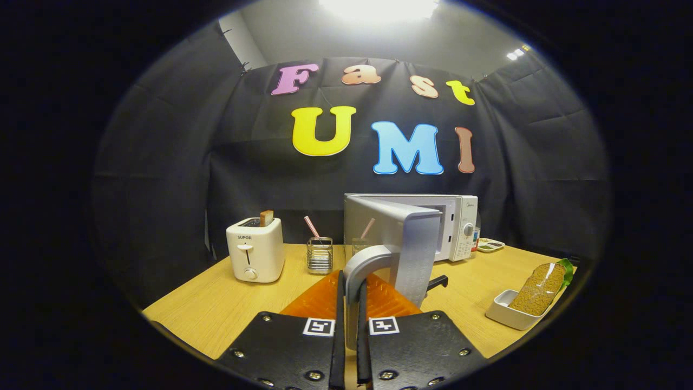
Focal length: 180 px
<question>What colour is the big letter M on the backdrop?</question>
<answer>Light blue</answer>
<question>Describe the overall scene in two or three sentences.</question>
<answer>A two-fingered gripper reaches over a wooden table towards the handle of an open microwave door. A white toaster and a cup stand to the left, and a white dish with a seeded, bread-like item sits to the right. Colourful letters hang on a black curtain behind the table.</answer>
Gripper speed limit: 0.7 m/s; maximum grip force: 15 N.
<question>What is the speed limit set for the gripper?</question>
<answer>The gripper's speed limit is 0.7 m/s.</answer>
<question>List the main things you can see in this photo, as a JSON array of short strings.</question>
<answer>["toaster", "microwave", "table", "gripper", "black curtain", "colourful letters", "striped cup", "white dish", "ceiling light"]</answer>
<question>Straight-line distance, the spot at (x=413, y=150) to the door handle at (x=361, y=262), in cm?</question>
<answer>Around 79.0 centimetres.</answer>
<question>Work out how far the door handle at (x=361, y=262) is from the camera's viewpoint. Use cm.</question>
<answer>Around 12.6 centimetres.</answer>
